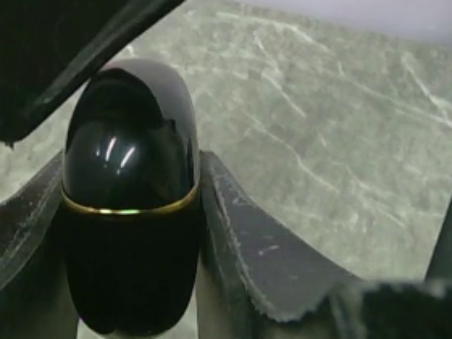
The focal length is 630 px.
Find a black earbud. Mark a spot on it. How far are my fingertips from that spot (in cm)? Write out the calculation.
Where the fingertips would meet: pixel (143, 163), depth ≈ 14.9 cm
Black earbud: pixel (129, 217), depth ≈ 10.1 cm
Ahead = object depth - fingertip depth = 10.1 - 14.9 = -4.8 cm
Right of the fingertips ≈ 0.0 cm
Down from the fingertips ≈ 0.3 cm
Distance = √(ahead² + right² + down²) = √((-4.8)² + 0.0² + 0.3²) = 4.8 cm
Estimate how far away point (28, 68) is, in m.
0.114
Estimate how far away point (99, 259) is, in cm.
8.4
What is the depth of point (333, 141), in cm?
55.0
